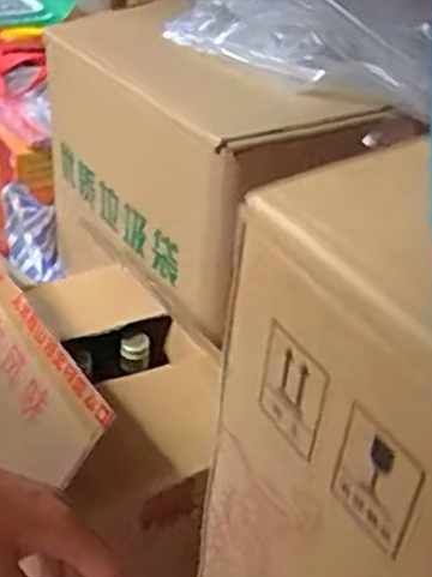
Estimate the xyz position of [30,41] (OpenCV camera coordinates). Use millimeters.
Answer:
(-313, -419, 1294)

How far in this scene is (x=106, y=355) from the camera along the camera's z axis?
792 mm

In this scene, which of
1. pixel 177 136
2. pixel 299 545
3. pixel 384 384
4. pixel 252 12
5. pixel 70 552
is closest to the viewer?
pixel 384 384

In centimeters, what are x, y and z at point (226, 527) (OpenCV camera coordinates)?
(0.4, 9.7, 33.5)

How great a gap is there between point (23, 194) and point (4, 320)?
0.433 m

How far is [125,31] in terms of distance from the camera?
0.934 m

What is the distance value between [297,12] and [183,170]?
0.650 ft

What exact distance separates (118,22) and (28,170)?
13.23 inches

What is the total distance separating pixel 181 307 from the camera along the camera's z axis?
0.796 meters

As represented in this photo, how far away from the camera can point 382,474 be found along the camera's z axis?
0.229 meters

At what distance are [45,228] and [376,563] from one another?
0.905m

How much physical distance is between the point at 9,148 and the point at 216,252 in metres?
0.624

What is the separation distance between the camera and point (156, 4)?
0.966 meters

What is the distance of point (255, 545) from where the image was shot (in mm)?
316

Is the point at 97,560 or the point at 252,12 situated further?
the point at 252,12

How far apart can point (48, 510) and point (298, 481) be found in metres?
0.241

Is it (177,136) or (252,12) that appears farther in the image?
(252,12)

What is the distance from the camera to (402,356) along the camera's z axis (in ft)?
0.689

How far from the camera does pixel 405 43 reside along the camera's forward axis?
2.282ft

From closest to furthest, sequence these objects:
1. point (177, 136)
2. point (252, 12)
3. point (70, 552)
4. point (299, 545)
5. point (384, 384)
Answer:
point (384, 384) < point (299, 545) < point (70, 552) < point (177, 136) < point (252, 12)

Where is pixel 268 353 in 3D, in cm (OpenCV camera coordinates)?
(1.7, 2.1, 26.2)

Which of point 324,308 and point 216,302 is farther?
point 216,302

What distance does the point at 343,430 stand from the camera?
0.785 feet
